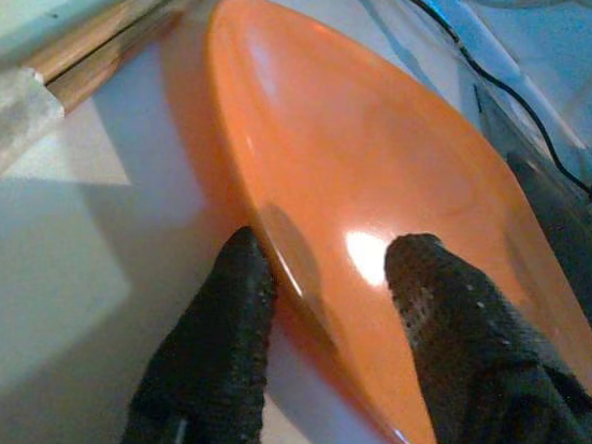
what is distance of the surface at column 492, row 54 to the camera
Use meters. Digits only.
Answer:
0.509
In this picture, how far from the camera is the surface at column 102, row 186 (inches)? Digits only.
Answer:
4.0
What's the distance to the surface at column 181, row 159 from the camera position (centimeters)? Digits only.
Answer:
12.4
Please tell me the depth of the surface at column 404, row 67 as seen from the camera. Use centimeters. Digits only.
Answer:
33.2
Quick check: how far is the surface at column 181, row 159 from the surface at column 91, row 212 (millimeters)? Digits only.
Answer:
33
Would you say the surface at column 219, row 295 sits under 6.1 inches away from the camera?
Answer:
yes
